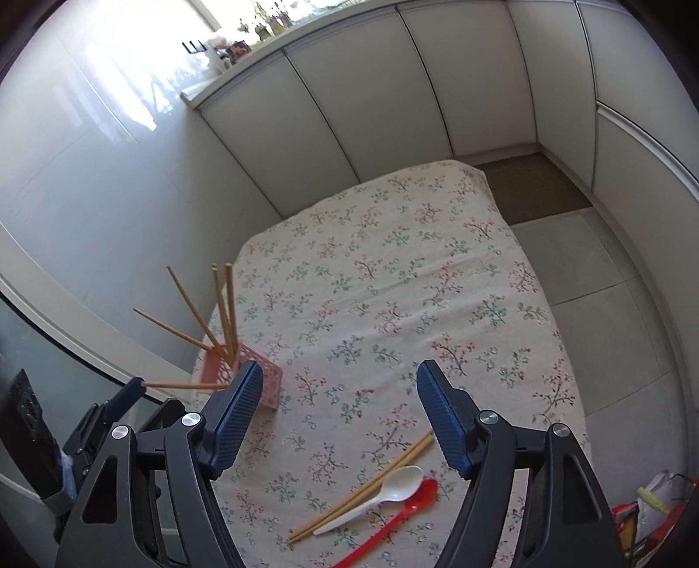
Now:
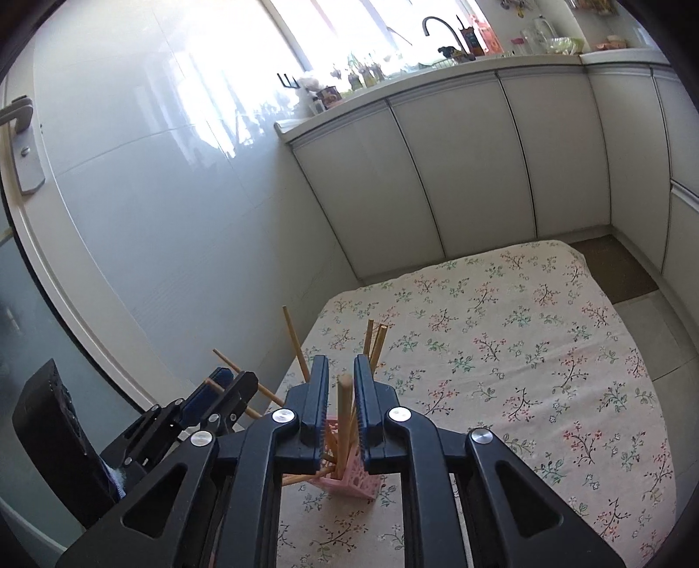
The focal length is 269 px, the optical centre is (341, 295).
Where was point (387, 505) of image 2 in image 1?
[285, 413]
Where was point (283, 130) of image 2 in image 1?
[189, 97]
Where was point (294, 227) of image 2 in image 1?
[209, 185]
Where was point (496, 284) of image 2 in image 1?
[379, 208]
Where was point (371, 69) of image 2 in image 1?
[278, 17]
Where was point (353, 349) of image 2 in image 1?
[260, 285]
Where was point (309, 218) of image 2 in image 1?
[224, 173]
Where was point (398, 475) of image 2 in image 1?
[291, 387]
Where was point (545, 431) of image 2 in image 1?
[412, 342]
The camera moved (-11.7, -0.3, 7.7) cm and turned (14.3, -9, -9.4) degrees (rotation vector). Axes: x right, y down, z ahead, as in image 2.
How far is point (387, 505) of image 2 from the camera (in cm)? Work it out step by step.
Same point in image 1: (285, 413)
Lens distortion: too large to triangulate
Depth by eye ≈ 24.1 cm
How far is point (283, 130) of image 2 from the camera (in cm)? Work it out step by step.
Same point in image 1: (189, 97)
Lens distortion: too large to triangulate
Depth by eye ≈ 85.6 cm
